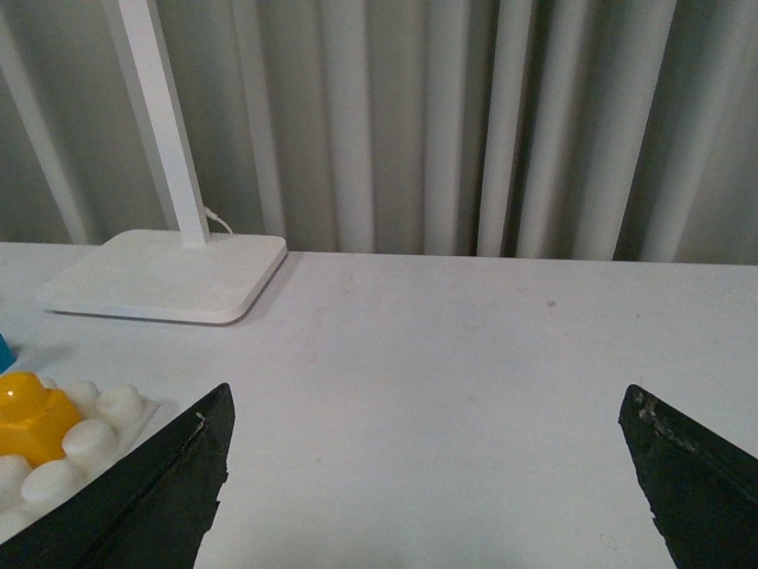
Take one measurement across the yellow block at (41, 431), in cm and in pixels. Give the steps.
Physical size ≈ 4.7 cm
Endpoints: (41, 381), (41, 464)
Size in the image = 464 - 381 = 83 px
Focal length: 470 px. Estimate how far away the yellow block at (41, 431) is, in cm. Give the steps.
Distance from the camera = focal length × physical size / size in the image = 470 × 4.7 / 83 = 26.6 cm
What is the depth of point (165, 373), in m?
0.37
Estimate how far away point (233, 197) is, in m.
0.59
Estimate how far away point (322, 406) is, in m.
0.34
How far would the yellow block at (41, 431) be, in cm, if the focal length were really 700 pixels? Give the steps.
Distance from the camera = focal length × physical size / size in the image = 700 × 4.7 / 83 = 39.6 cm
